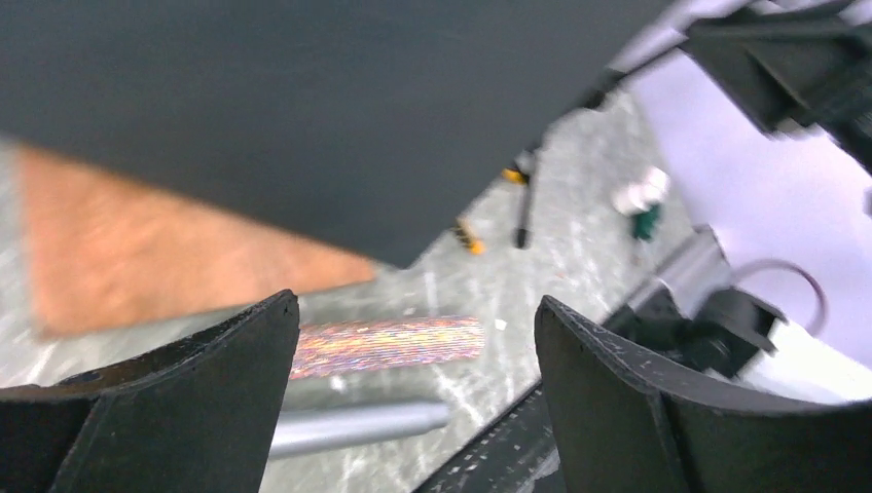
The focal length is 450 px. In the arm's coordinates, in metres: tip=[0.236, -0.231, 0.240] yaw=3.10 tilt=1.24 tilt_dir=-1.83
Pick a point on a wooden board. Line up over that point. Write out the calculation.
Wooden board: at (143, 257)
Going straight down, the gripper lands at: (267, 343)
Gap right in the picture ≈ -0.088 m
Gap up in the picture ≈ 0.051 m
Picture right, in the arm's axes = (cos(yaw), sin(yaw)) = (cos(3.10), sin(3.10)) = (-0.999, 0.042)
Picture up, in the arm's axes = (-sin(yaw), cos(yaw)) = (-0.042, -0.999)
Move = gap right × picture right + gap up × picture up = -0.088 × (-0.999, 0.042) + 0.051 × (-0.042, -0.999) = (0.086, -0.055) m
Goal = tip + move = (0.236, -0.231) + (0.086, -0.055) = (0.322, -0.286) m
Distance to move = √(0.086² + (-0.055)²) = 0.102 m
Lined up before the move (within 0.02 m)? 0.102 ≥ 0.02, so no
